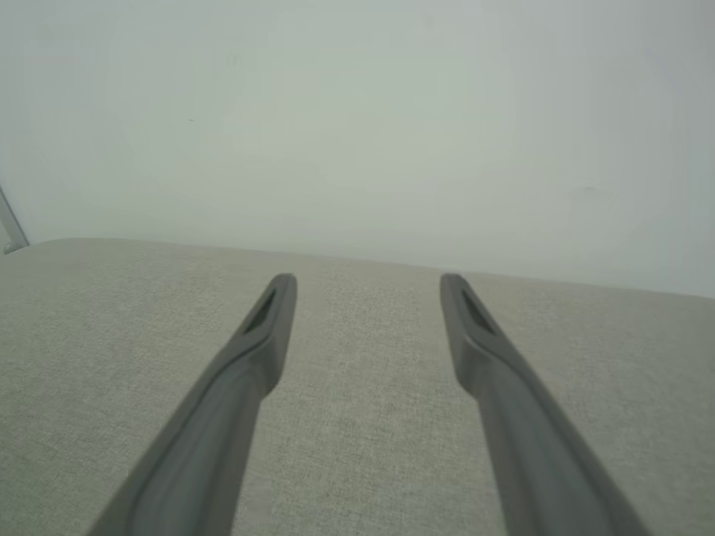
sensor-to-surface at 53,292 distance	43.4 cm
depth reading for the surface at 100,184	75.5 cm
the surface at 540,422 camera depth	6.2 cm
